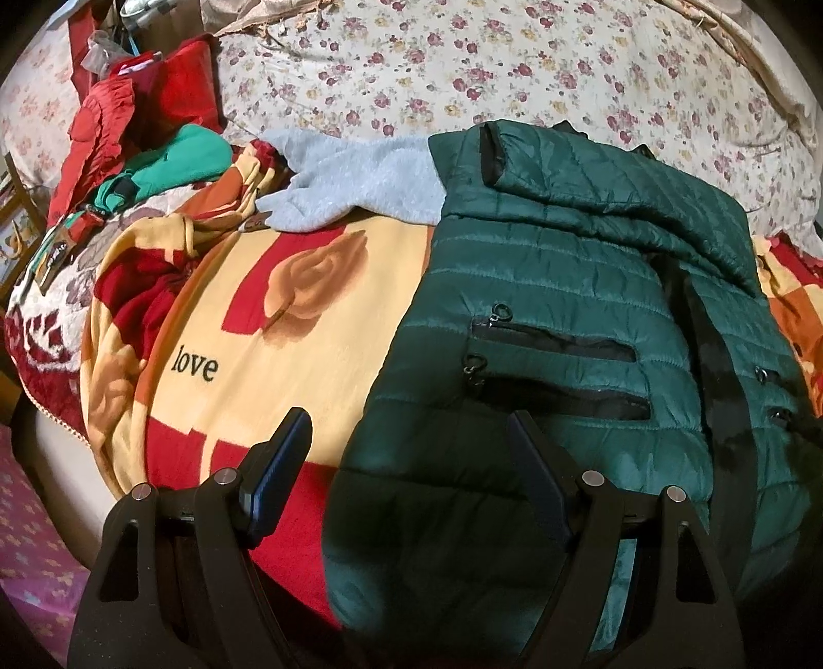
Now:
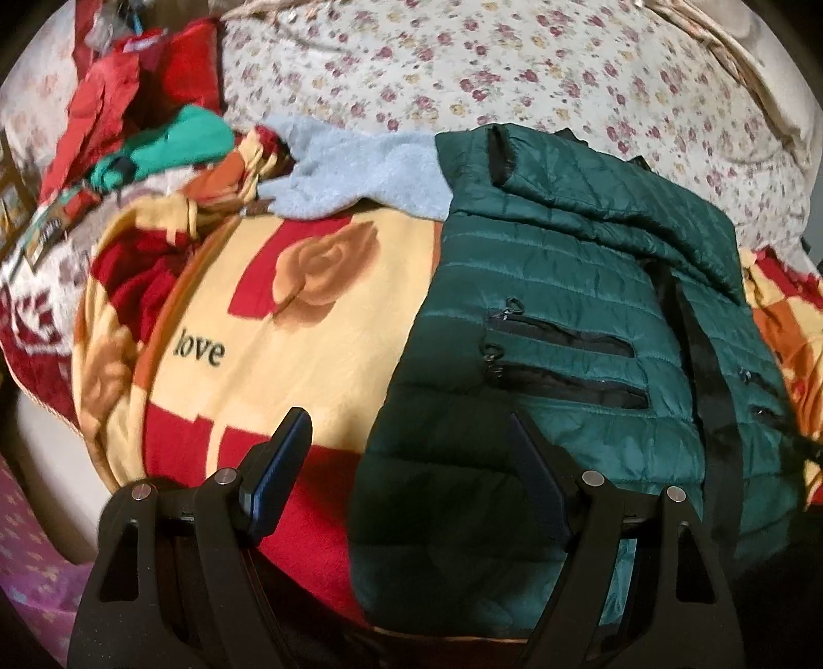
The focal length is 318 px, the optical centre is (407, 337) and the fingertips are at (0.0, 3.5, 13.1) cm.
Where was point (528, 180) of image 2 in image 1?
[520, 177]
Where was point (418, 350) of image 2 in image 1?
[398, 362]
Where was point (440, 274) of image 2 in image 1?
[425, 281]
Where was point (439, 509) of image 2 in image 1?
[413, 529]
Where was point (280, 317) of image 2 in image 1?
[269, 332]
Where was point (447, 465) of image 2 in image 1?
[421, 484]
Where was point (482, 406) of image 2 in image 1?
[462, 421]
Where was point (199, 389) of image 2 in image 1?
[194, 404]
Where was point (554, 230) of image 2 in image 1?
[551, 228]
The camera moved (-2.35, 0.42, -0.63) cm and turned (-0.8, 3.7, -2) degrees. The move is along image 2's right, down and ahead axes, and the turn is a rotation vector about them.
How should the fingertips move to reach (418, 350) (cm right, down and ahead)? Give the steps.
Match in image 1: (398, 362)
Lens distortion: small
With the camera's turn undone = (398, 362) rotated by (0.8, -3.7, 2) degrees = (377, 357)
Shift in x = 377 - 418 = -41 px
Pixels from centre = 377 - 407 = -30 px
Depth = (focal length * move right - pixels from centre * move ahead) / shift = (318 * (-2.35) - (-30) * (-0.63)) / (-41) = (-747.3 - 18.9) / (-41) = -766.2 / (-41) = 18.7 cm
Right of the camera = (x - centre x) * depth / focal length = (418 - 407) * 18.7 / 318 = 0.6 cm
Down from the camera = (y - centre y) * depth / focal length = (350 - 337) * 18.7 / 318 = 0.8 cm
From the fingertips = (right, down, depth) - fingertips = (0.6, 0.8, 18.7) - (0.0, 3.5, 13.1) = (0.6, -2.7, 5.6) cm
Between the fingers? no
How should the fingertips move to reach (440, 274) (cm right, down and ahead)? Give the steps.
Match in image 1: (425, 281)
Lens distortion: small
With the camera's turn undone = (425, 281) rotated by (0.8, -3.7, 2) degrees = (406, 277)
Shift in x = 406 - 440 = -34 px
Pixels from centre = 406 - 407 = -1 px
Depth = (focal length * move right - pixels from centre * move ahead) / shift = (318 * (-2.35) - (-1) * (-0.63)) / (-34) = (-747.3 - 0.63) / (-34) = -747.93 / (-34) = 22.0 cm
Right of the camera = (x - centre x) * depth / focal length = (440 - 407) * 22.0 / 318 = 2.3 cm
Down from the camera = (y - centre y) * depth / focal length = (274 - 337) * 22.0 / 318 = -4.4 cm
From the fingertips = (right, down, depth) - fingertips = (2.3, -4.4, 22.0) - (0.0, 3.5, 13.1) = (2.3, -7.9, 8.9) cm
Between the fingers? no
